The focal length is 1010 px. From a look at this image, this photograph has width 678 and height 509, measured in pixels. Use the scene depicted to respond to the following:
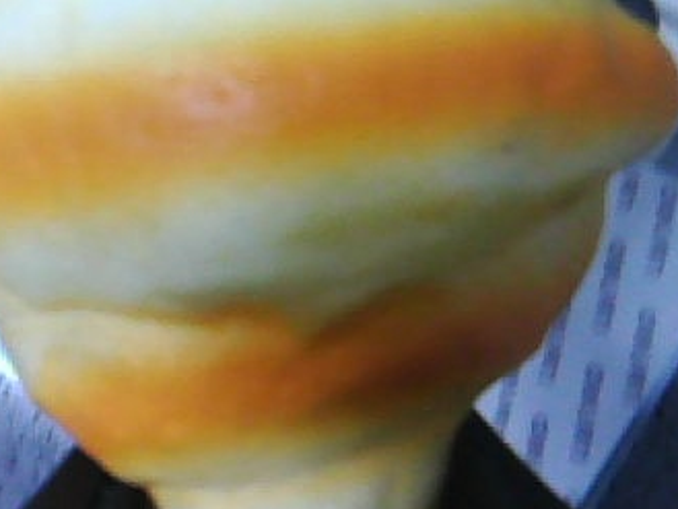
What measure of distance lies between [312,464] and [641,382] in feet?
0.397

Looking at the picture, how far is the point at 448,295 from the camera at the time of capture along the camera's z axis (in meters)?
0.079

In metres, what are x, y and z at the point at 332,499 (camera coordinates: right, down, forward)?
(-0.001, 0.020, 0.085)

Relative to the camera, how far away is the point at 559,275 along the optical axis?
85mm

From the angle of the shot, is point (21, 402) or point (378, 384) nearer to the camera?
point (378, 384)

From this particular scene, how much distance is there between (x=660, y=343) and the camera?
190 mm

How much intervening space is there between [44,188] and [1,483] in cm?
17.9

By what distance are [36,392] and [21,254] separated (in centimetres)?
1.5

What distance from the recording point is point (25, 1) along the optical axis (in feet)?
0.234

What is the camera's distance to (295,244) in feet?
0.232

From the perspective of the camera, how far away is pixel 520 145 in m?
0.075

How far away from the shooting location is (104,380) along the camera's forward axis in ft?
0.258

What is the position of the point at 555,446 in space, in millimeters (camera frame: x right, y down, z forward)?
(39, 35, 190)

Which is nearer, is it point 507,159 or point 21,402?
point 507,159

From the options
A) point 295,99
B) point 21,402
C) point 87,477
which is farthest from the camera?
point 21,402

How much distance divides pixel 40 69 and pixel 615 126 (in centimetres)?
4.4

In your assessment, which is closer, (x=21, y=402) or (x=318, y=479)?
(x=318, y=479)

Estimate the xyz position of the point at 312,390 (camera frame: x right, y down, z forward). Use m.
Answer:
(-0.002, 0.010, 0.077)

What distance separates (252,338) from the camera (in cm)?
7.5

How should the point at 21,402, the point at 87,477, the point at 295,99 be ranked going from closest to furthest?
the point at 295,99 < the point at 87,477 < the point at 21,402

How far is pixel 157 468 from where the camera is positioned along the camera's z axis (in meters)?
0.081
